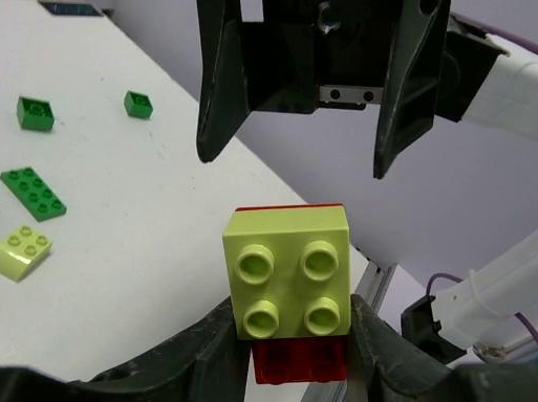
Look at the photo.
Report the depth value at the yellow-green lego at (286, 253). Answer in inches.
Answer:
4.0
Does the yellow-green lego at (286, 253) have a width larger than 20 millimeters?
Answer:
Yes.
